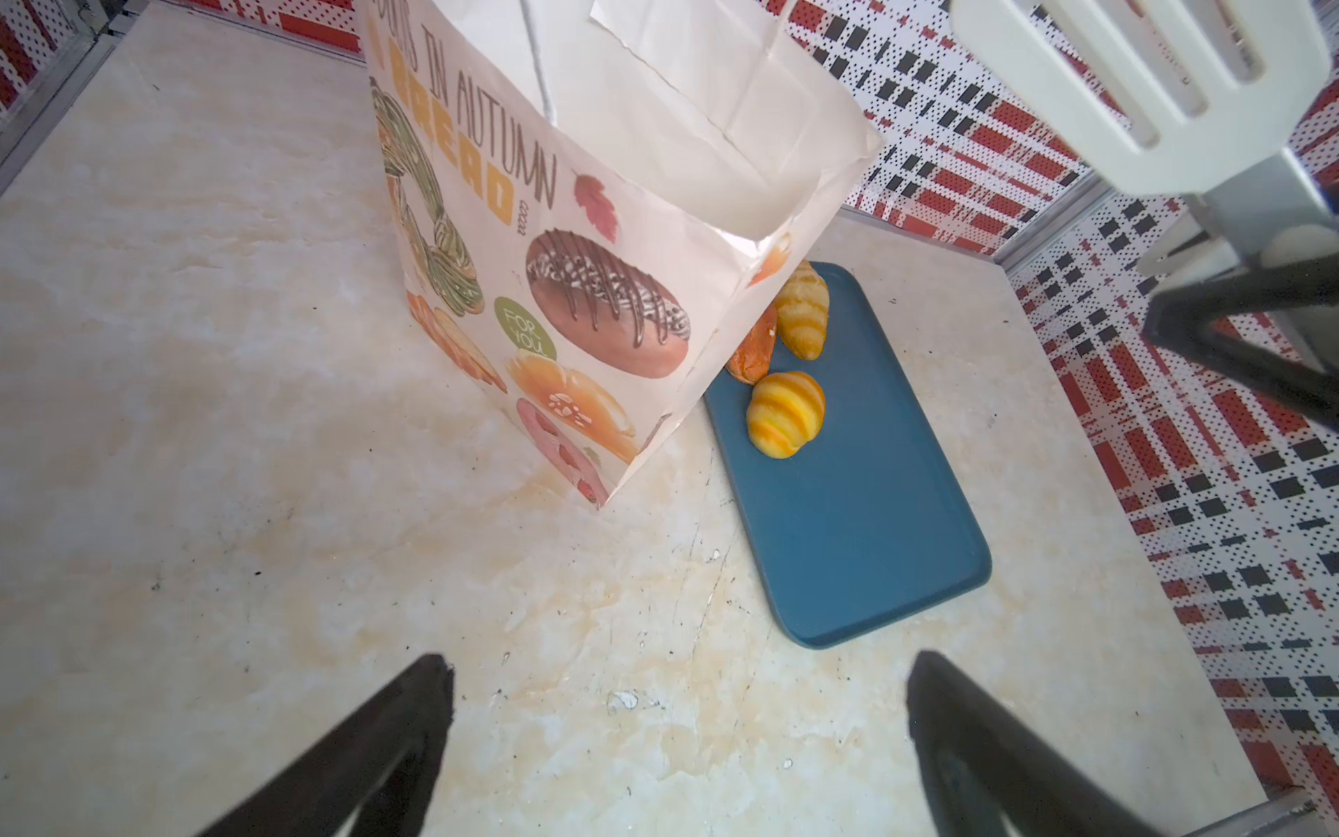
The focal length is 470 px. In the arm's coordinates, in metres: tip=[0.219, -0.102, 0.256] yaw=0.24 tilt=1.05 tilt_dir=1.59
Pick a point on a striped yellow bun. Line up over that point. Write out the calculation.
Striped yellow bun: at (788, 405)
Going straight down, the gripper lands at: (537, 709)
Offset right in the picture ≈ 0.179 m
Offset up in the picture ≈ 0.214 m
Picture right, in the arm's axes = (cos(yaw), sin(yaw)) = (cos(0.24), sin(0.24)) = (0.971, 0.238)
Picture up, in the arm's axes = (-sin(yaw), cos(yaw)) = (-0.238, 0.971)
Move = offset right * picture right + offset up * picture up = 0.179 * (0.971, 0.238) + 0.214 * (-0.238, 0.971) = (0.123, 0.250) m
New position = tip + move = (0.219, -0.102) + (0.123, 0.250) = (0.342, 0.148) m
Distance to move = sqrt(0.123^2 + 0.250^2) = 0.279 m
Lined up before moving (within 0.02 m)? 0.279 >= 0.02, so no
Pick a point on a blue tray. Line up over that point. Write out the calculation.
Blue tray: at (867, 542)
Going straight down, the gripper lands at: (537, 709)
Offset right in the picture ≈ 0.279 m
Offset up in the picture ≈ 0.123 m
Picture right, in the arm's axes = (cos(yaw), sin(yaw)) = (cos(0.24), sin(0.24)) = (0.971, 0.238)
Picture up, in the arm's axes = (-sin(yaw), cos(yaw)) = (-0.238, 0.971)
Move = offset right * picture right + offset up * picture up = 0.279 * (0.971, 0.238) + 0.123 * (-0.238, 0.971) = (0.242, 0.186) m
New position = tip + move = (0.219, -0.102) + (0.242, 0.186) = (0.461, 0.084) m
Distance to move = sqrt(0.242^2 + 0.186^2) = 0.305 m
Lined up before moving (within 0.02 m)? 0.305 >= 0.02, so no
